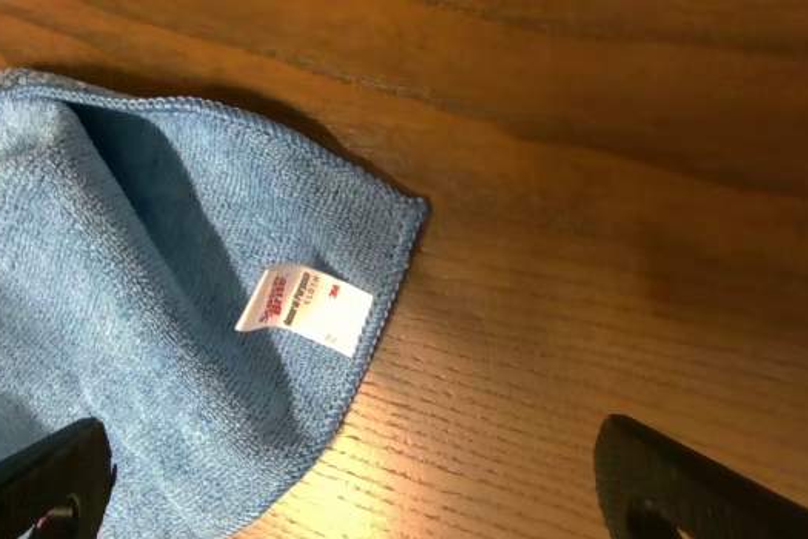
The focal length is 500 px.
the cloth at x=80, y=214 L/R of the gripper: left
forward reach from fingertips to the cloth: 7 cm
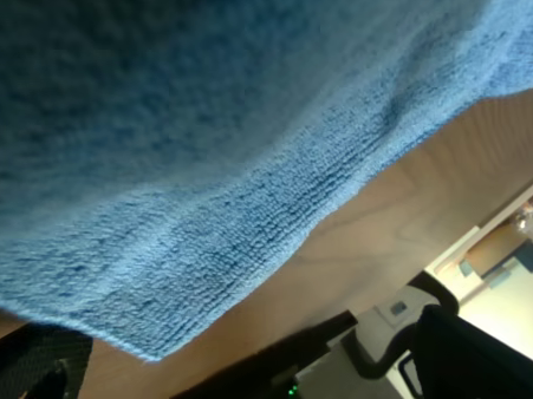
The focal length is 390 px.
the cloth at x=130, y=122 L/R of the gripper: left
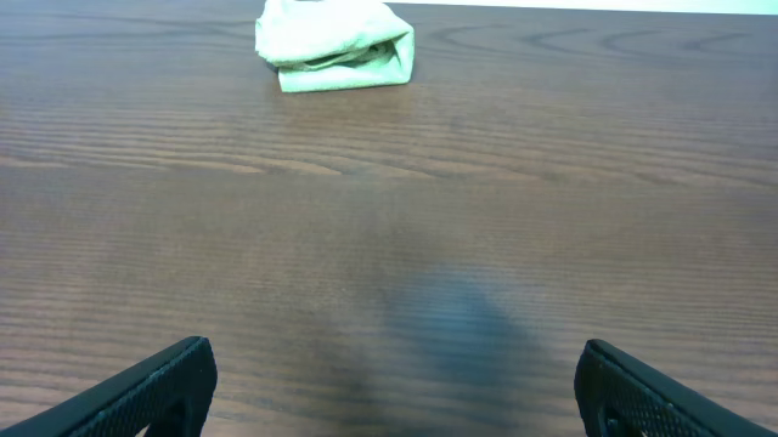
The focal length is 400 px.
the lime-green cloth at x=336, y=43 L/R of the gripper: left
